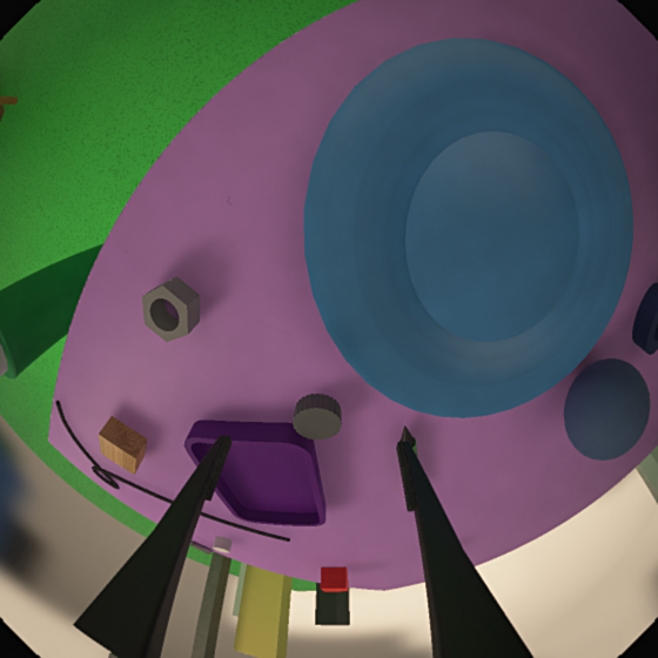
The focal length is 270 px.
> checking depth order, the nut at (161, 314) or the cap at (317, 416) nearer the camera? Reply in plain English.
Of the two, the nut at (161, 314) and the cap at (317, 416), the one nearest the camera is the nut.
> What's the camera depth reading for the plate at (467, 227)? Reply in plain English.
The distance between the camera and the plate at (467, 227) comes out to 9.9 cm.
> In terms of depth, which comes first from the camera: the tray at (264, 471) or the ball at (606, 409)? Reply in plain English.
Between the tray at (264, 471) and the ball at (606, 409), the one more in the foreground is the ball.
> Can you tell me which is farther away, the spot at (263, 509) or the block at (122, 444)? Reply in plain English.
When the spot at (263, 509) and the block at (122, 444) are compared by camera distance, the farther is the spot at (263, 509).
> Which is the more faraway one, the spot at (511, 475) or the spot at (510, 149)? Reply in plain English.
Of the two, the spot at (511, 475) and the spot at (510, 149), the farther is the spot at (511, 475).
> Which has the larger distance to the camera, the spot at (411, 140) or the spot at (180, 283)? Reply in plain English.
Between the spot at (411, 140) and the spot at (180, 283), the one lying at greater depth is the spot at (180, 283).
